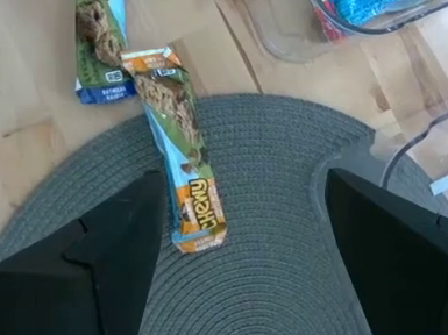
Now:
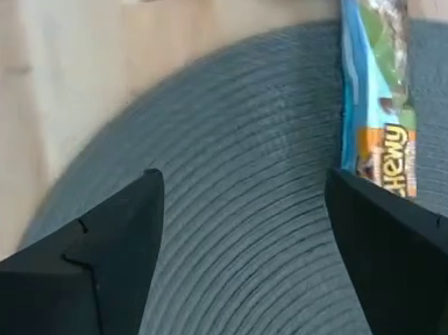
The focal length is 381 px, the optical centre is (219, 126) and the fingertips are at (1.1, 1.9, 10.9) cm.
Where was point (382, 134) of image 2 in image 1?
[188, 188]
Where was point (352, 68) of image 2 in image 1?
[160, 147]
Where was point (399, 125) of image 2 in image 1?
[199, 178]
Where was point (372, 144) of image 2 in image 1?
[183, 197]
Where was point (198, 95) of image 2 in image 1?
[62, 193]
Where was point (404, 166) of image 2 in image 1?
[210, 204]
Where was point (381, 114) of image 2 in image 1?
[184, 175]
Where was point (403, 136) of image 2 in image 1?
[204, 185]
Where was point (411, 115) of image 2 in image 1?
[207, 169]
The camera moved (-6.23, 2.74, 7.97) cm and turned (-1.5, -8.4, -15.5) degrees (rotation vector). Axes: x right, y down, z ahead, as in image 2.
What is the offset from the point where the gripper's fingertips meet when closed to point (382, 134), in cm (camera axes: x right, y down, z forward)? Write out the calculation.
Match in image 1: (188, 188)
Lens distortion: small
Corrected for the turn = (188, 188) rotated by (1.5, 8.4, 15.5) degrees = (229, 175)
Shift in x = 229 - 382 = -153 px
Pixels from centre = 229 - 219 = 10 px
Depth = (focal length · move right - pixels from centre · move ahead) / shift = (381 · (-6.23) - 10 · 7.97) / (-153) = (-2373.63 - 79.7) / (-153) = -2453.33 / (-153) = 16.0 cm
Right of the camera = (x - centre x) · depth / focal length = (382 - 219) · 16.0 / 381 = 6.8 cm
Down from the camera = (y - centre y) · depth / focal length = (134 - 126) · 16.0 / 381 = 0.3 cm
Offset = (right, down, depth) - fingertips = (6.8, 0.3, 16.0) - (1.1, 1.9, 10.9) = (5.7, -1.6, 5.1) cm
Between the fingers? no
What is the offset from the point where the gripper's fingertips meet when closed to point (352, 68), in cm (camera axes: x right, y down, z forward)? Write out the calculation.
Match in image 1: (160, 147)
Lens distortion: small
Corrected for the turn = (160, 147) rotated by (1.5, 8.4, 15.5) degrees = (214, 128)
Shift in x = 214 - 352 = -138 px
Pixels from centre = 214 - 219 = -5 px
Depth = (focal length · move right - pixels from centre · move ahead) / shift = (381 · (-6.23) - (-5) · 7.97) / (-138) = (-2373.63 - (-39.85)) / (-138) = -2333.78 / (-138) = 16.9 cm
Right of the camera = (x - centre x) · depth / focal length = (352 - 219) · 16.9 / 381 = 5.9 cm
Down from the camera = (y - centre y) · depth / focal length = (68 - 126) · 16.9 / 381 = -2.6 cm
Offset = (right, down, depth) - fingertips = (5.9, -2.6, 16.9) - (1.1, 1.9, 10.9) = (4.8, -4.5, 6.0) cm
Between the fingers? no
